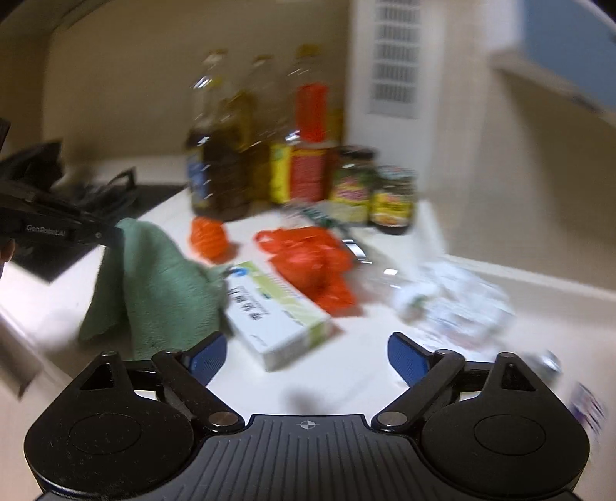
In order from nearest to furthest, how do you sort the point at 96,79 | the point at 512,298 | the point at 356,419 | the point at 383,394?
the point at 356,419
the point at 383,394
the point at 512,298
the point at 96,79

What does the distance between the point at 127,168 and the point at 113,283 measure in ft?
2.224

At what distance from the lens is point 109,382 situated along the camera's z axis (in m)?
0.070

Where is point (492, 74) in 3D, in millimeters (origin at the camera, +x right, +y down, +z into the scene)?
(169, -172, 174)

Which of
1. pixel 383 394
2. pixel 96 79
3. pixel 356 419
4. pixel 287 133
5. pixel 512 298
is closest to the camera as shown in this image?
pixel 356 419

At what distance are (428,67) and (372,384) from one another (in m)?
0.454

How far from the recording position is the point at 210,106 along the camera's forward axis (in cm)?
36.9

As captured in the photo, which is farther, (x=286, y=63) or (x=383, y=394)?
(x=286, y=63)

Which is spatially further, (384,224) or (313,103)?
(384,224)

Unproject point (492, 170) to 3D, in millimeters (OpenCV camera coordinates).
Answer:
(179, -91, 222)

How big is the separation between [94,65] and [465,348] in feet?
3.563

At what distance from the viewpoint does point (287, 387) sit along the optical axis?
0.205 metres

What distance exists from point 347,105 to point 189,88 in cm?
41.0

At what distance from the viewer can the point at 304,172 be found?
1.417 ft

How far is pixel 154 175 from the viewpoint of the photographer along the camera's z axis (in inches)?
27.23

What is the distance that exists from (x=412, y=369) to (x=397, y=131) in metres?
0.425

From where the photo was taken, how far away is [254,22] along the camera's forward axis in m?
0.432

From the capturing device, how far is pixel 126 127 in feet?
2.123

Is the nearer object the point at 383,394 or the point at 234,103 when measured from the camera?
the point at 383,394

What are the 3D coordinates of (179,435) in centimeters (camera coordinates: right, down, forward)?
(-2.6, 3.5, 4.8)

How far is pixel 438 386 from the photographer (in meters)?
0.068

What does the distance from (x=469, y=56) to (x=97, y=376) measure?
1.210ft

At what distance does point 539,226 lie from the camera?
231 millimetres
